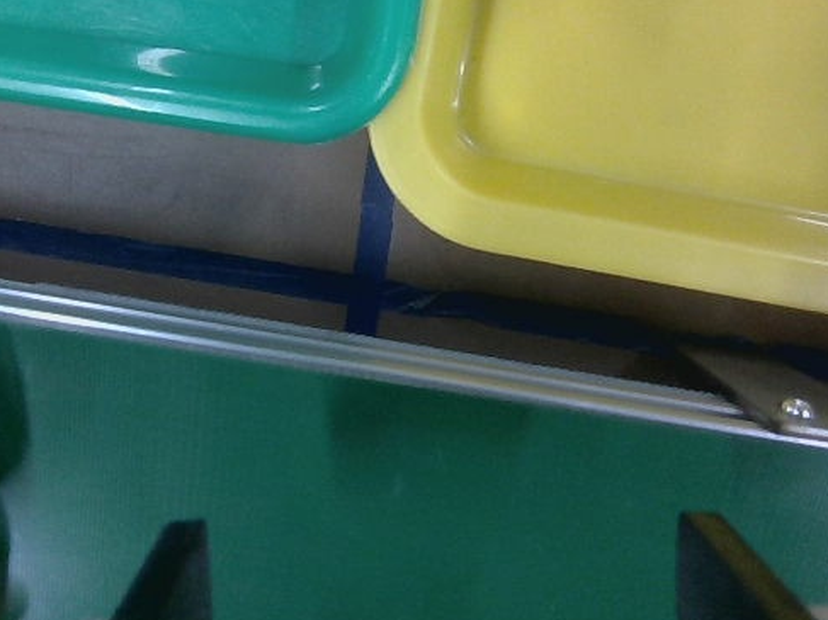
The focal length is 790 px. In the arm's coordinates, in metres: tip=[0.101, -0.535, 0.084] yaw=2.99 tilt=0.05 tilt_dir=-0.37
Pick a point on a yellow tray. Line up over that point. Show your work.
Yellow tray: at (675, 102)
Where the gripper would land: (435, 501)
Error right in the image: about 0.071 m
Error up in the image: about 0.092 m
Image right, in the arm's axes = (cos(yaw), sin(yaw)) = (cos(2.99), sin(2.99)) = (-0.989, 0.151)
Image up, in the arm's axes = (-sin(yaw), cos(yaw)) = (-0.151, -0.989)
Move = error right * image right + error up * image up = 0.071 * (-0.989, 0.151) + 0.092 * (-0.151, -0.989) = (-0.084, -0.080) m
Target = tip + move = (0.101, -0.535) + (-0.084, -0.080) = (0.017, -0.615) m
Distance to move = sqrt((-0.084)^2 + (-0.080)^2) = 0.116 m
Lined up before moving (within 0.02 m)? 0.116 >= 0.02, so no
